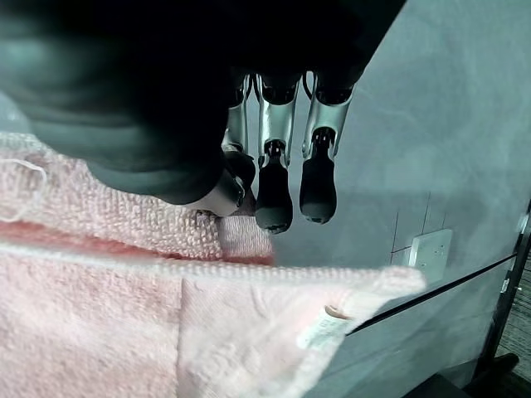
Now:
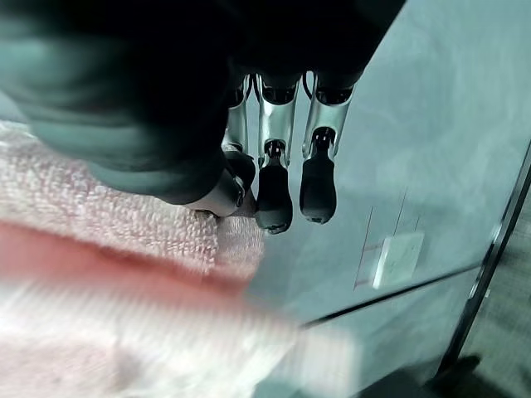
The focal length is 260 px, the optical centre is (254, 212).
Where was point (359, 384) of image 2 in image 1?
[397, 392]
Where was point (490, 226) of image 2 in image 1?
[517, 217]
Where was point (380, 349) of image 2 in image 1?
[416, 354]
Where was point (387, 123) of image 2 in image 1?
[407, 122]
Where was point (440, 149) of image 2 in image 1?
[460, 144]
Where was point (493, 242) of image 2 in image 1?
[521, 233]
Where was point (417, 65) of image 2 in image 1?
[432, 63]
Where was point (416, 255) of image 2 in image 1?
[445, 254]
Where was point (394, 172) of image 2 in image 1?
[417, 171]
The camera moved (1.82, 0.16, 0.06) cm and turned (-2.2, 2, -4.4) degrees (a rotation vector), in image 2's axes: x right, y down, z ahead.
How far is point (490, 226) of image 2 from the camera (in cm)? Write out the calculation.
In image 1: (517, 217)
Lens distortion: small
Without the rotation = (517, 217) rotated by (2.2, -2, 4.4) degrees = (498, 226)
Shift in x = 498 − 490 = 8 px, too small to triangulate
Depth by eye ≈ 51.6 cm
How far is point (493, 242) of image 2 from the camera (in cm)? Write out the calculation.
In image 1: (521, 233)
Lens distortion: small
Without the rotation = (521, 233) rotated by (2.2, -2, 4.4) degrees = (500, 242)
Shift in x = 500 − 493 = 7 px, too small to triangulate
Depth by eye ≈ 54.8 cm
